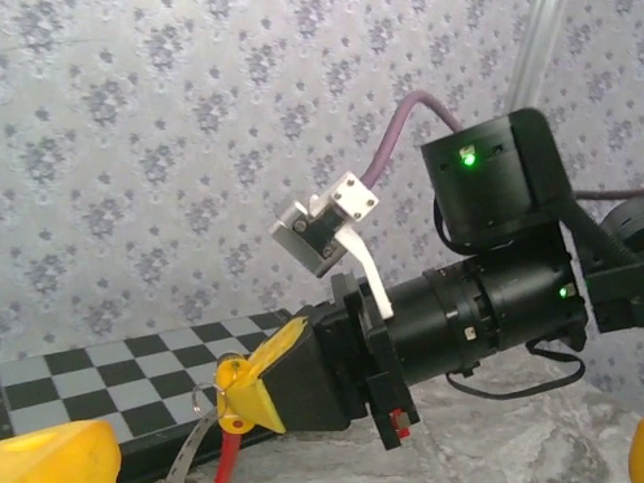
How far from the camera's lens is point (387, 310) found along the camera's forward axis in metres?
0.263

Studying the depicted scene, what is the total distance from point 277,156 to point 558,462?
51.7 cm

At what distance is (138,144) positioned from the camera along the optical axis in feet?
1.978

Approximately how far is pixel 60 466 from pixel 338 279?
0.797ft

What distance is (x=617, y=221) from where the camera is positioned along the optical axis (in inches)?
10.20

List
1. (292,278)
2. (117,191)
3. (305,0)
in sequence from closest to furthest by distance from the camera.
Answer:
(117,191)
(305,0)
(292,278)

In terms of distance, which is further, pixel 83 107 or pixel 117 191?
pixel 117 191

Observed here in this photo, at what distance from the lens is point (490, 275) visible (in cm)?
26.8

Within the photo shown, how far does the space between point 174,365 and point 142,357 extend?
0.123 ft

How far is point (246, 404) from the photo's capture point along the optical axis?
28.3cm

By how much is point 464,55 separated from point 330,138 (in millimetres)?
278

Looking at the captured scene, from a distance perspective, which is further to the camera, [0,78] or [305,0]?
[305,0]

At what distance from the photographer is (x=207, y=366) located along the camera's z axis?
1.872 feet

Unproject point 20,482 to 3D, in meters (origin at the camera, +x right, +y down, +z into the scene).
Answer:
(-0.042, 0.033, 0.073)

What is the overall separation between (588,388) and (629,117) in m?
0.418

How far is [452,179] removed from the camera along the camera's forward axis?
10.29 inches

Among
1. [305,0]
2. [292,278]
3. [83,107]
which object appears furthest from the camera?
[292,278]

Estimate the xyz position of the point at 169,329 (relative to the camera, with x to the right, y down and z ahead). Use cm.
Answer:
(-20.5, 11.9, 70.2)

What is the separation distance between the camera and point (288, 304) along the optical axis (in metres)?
0.799

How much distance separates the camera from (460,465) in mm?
531

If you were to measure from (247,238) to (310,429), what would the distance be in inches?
18.41

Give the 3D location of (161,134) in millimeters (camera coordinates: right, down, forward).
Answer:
(-185, -124, 613)

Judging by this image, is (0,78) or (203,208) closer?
(0,78)
